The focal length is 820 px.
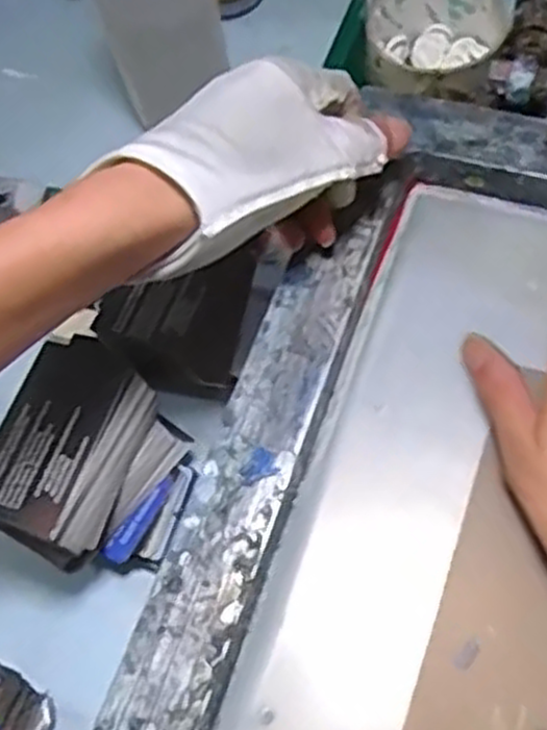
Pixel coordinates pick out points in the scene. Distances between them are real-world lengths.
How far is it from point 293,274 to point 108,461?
131 millimetres

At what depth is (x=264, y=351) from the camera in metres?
0.378

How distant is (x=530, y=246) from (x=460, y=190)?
4.9cm

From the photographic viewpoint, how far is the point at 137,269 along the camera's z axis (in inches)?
13.03

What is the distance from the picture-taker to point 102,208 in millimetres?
304

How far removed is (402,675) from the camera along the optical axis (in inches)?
13.85

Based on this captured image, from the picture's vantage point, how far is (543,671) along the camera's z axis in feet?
1.068

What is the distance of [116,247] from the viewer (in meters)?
0.308

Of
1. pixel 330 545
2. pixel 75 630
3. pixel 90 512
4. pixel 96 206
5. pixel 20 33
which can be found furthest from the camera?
pixel 20 33

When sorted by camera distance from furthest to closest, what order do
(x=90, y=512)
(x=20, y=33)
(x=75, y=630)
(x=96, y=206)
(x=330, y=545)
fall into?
(x=20, y=33) > (x=75, y=630) > (x=90, y=512) > (x=330, y=545) > (x=96, y=206)

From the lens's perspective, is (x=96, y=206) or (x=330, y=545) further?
(x=330, y=545)

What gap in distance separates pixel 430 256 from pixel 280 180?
12.1 cm

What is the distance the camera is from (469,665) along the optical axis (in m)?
0.333

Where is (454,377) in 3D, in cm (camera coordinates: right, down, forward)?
(8.8, 0.6, 39.3)

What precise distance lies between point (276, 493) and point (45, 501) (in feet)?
0.391

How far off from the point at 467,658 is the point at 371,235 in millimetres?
196

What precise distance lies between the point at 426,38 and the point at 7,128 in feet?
1.516

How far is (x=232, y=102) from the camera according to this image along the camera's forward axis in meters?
0.342

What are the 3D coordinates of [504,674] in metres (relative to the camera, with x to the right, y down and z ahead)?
(0.093, 0.124, 0.329)

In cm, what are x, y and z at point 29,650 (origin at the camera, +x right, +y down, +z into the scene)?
(-13.6, 16.0, 47.4)

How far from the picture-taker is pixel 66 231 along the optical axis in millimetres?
298

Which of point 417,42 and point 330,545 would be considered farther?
point 417,42

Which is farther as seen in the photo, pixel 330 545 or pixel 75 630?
pixel 75 630
